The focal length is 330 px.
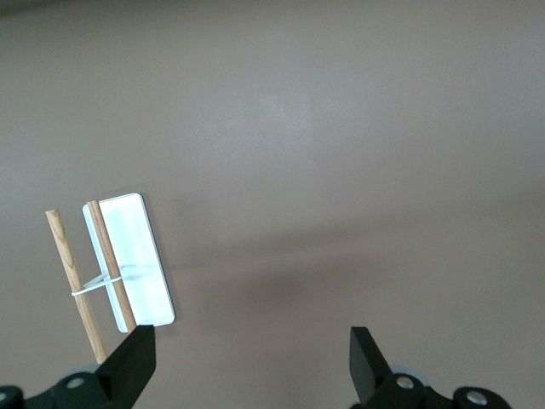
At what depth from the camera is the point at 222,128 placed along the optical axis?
54.7cm

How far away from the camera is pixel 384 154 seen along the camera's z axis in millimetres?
542

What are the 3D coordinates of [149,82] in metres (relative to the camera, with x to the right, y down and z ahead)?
(-0.208, -0.208, 0.542)

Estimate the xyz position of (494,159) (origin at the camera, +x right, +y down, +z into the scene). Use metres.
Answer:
(0.359, -0.079, 0.536)

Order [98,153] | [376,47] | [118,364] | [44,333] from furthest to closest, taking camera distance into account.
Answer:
1. [44,333]
2. [98,153]
3. [376,47]
4. [118,364]

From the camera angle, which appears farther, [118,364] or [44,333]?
[44,333]

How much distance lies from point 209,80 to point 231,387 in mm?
546

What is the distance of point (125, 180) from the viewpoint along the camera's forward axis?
565 millimetres

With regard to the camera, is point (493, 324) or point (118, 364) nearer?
point (118, 364)

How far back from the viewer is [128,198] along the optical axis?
56.6 centimetres

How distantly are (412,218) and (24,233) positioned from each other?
68.2 centimetres

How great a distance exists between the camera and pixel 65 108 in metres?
0.55

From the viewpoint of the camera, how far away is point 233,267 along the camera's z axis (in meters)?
0.58

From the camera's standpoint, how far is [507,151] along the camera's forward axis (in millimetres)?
533

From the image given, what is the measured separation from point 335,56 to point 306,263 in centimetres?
34.4

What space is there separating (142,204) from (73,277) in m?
0.16

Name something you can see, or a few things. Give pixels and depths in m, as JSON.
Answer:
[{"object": "stand", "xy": [136, 265], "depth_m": 0.582}]

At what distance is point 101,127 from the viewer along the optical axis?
55.5cm
